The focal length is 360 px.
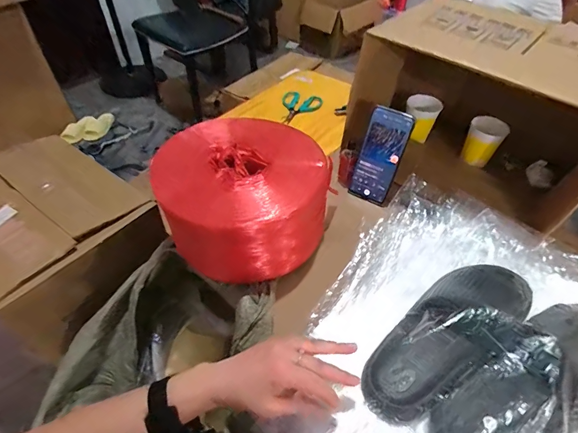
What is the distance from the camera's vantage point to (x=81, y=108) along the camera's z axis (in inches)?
79.49

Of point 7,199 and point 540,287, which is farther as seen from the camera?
point 7,199

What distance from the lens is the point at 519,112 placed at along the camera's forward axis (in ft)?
2.427

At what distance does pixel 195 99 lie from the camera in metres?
1.962

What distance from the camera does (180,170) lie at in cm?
55.6

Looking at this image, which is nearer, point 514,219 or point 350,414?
point 350,414

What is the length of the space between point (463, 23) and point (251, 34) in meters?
1.702

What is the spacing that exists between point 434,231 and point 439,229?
11 mm

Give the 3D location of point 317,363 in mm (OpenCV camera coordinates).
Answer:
(31, 161, 379)

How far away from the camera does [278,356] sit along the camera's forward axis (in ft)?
1.275

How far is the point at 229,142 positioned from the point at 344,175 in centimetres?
23.6

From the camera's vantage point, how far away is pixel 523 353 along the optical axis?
37.0 cm

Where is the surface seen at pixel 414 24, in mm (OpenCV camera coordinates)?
(208, -313, 622)

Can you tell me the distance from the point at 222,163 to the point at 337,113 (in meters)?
0.487

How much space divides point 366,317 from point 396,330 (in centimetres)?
5.9

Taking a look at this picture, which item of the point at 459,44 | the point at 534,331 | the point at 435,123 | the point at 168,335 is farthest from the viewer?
the point at 435,123

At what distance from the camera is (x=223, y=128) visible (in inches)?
23.95

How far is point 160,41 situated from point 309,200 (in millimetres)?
1826

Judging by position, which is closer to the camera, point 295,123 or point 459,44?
point 459,44

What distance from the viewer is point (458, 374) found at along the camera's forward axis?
38.5 centimetres

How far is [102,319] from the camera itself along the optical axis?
691 mm

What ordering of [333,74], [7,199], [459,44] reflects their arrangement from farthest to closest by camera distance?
1. [333,74]
2. [7,199]
3. [459,44]

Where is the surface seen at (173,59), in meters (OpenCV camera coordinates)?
(-0.648, -0.875, 2.141)
